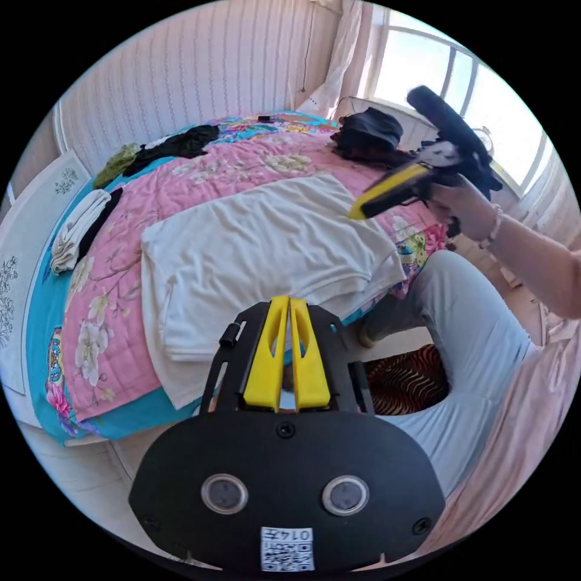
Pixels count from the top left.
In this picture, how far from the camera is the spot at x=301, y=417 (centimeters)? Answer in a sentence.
From the lens, the spot at x=301, y=417 is about 5.0 centimetres away.

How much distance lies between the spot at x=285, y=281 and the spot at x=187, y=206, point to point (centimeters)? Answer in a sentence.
The vector from the spot at x=285, y=281 to the spot at x=187, y=206 has a length of 34.4 centimetres.

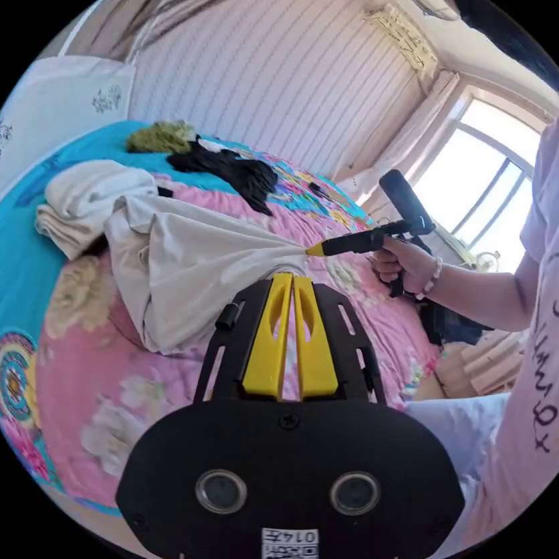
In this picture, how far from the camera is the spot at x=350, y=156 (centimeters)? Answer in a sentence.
From the lens, the spot at x=350, y=156 is about 198.4 centimetres away.

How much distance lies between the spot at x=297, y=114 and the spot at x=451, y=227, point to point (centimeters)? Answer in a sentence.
The vector from the spot at x=297, y=114 to the spot at x=451, y=227 has a length of 215.3 centimetres.

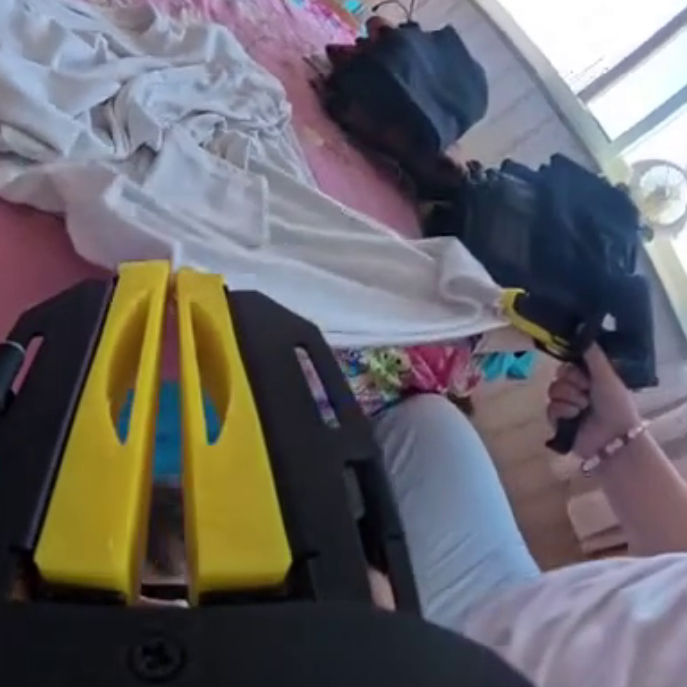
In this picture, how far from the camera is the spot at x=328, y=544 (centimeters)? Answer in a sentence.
From the lens, the spot at x=328, y=544 is about 7.1 centimetres away.

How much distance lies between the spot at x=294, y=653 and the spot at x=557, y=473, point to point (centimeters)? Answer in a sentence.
The vector from the spot at x=294, y=653 to the spot at x=557, y=473 has a length of 219.5 centimetres.

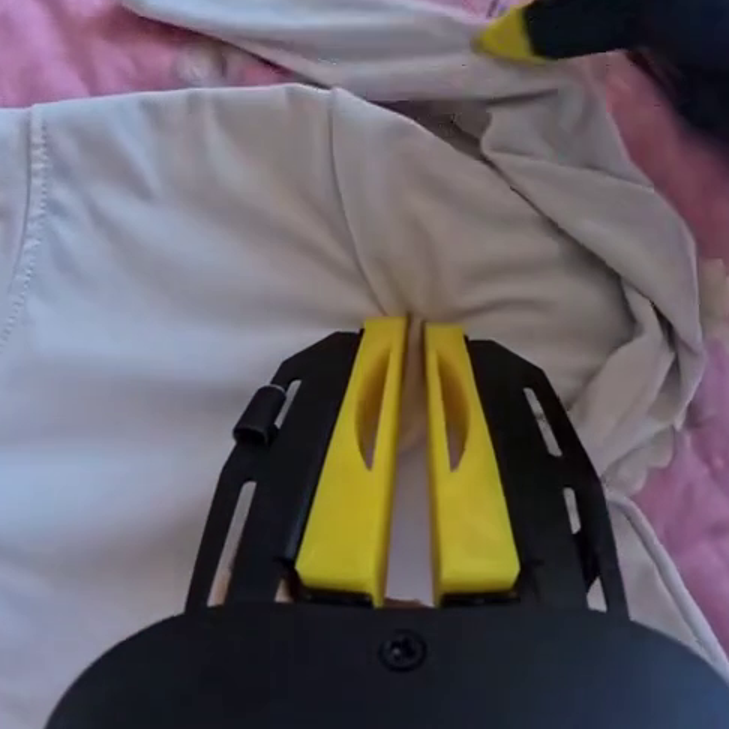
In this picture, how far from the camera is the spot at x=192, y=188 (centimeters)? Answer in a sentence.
From the lens, the spot at x=192, y=188 is about 17.1 centimetres away.

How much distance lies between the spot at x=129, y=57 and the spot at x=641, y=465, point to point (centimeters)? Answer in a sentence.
The vector from the spot at x=129, y=57 to the spot at x=641, y=465 has a length of 33.3 centimetres.

